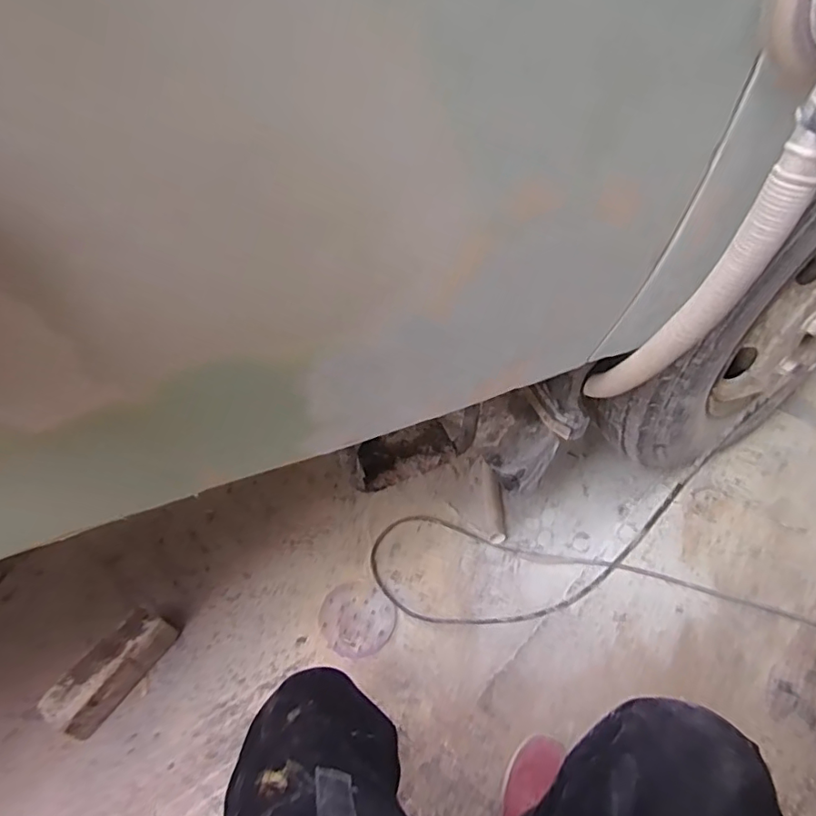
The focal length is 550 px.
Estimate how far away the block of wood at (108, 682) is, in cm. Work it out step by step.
Opposite edges: (158, 615), (55, 727)
True size ≈ 27.5 cm
Size in the image = sqrt((158 - 55)^2 + (727 - 615)^2) = 152 px
Depth = focal length * true size / size in the image = 550 * 27.5 / 152 = 99.5 cm
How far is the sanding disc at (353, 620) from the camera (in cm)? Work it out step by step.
Opposite edges: (318, 620), (397, 620)
True size ≈ 14.6 cm
Size in the image = 397 - 318 = 79 px
Depth = focal length * true size / size in the image = 550 * 14.6 / 79 = 101.6 cm
